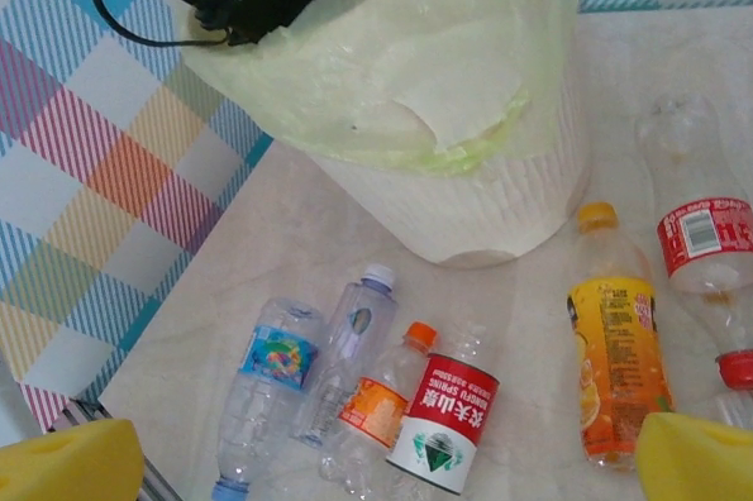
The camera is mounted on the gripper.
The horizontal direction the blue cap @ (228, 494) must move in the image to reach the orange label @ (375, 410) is right.
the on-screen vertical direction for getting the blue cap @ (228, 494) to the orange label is up
